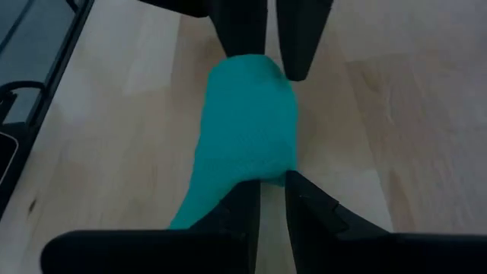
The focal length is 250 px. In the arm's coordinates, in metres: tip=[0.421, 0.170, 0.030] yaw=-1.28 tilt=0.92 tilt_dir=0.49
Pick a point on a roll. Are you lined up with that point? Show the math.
Roll: at (247, 115)
Where the gripper would land if it went straight down: (269, 180)
Gap right in the image ≈ -0.005 m
Gap up in the image ≈ 0.025 m
Image right, in the arm's axes = (cos(yaw), sin(yaw)) = (cos(-1.28), sin(-1.28)) = (0.287, -0.958)
Image up, in the arm's axes = (-sin(yaw), cos(yaw)) = (0.958, 0.287)
Move = gap right * image right + gap up * image up = -0.005 * (0.287, -0.958) + 0.025 * (0.958, 0.287) = (0.023, 0.012) m
Target = tip + move = (0.421, 0.170) + (0.023, 0.012) = (0.444, 0.182) m
Distance to move = sqrt(0.023^2 + 0.012^2) = 0.026 m
Lined up (within 0.02 m)? 0.026 >= 0.02, so no
